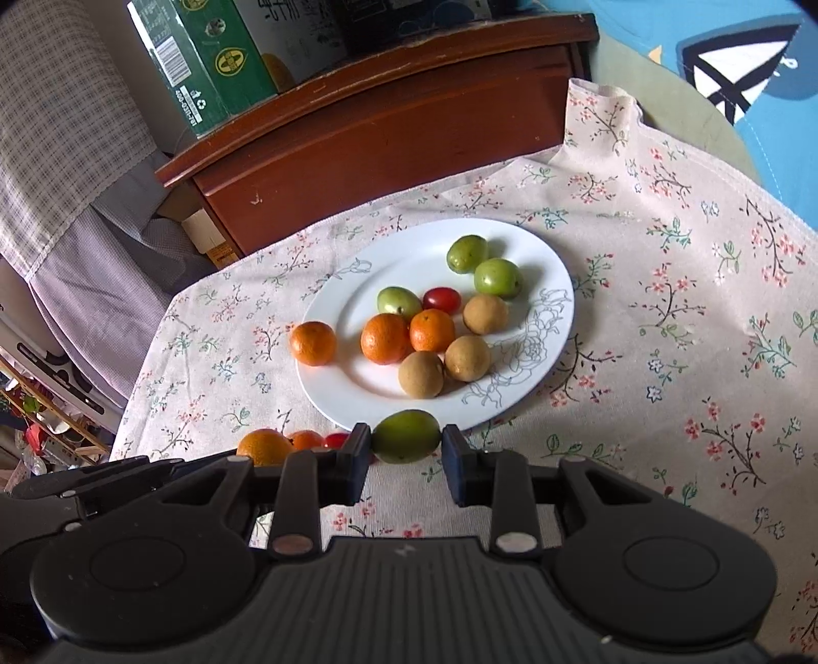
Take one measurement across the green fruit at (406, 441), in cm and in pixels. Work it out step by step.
True size ≈ 2.0 cm
Edges: (397, 413), (414, 462)
Size in pixels = √((414 − 397)² + (462 − 413)²) = 52 px
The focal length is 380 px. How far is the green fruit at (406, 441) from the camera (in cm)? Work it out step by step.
Distance from the camera = focal length × true size / size in pixels = 380 × 2.0 / 52 = 14.6 cm
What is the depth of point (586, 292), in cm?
24.3
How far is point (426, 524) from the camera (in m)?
0.184
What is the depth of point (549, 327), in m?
0.223
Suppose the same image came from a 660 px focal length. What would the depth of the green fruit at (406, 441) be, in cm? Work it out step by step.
Distance from the camera = focal length × true size / size in pixels = 660 × 2.0 / 52 = 25.4 cm
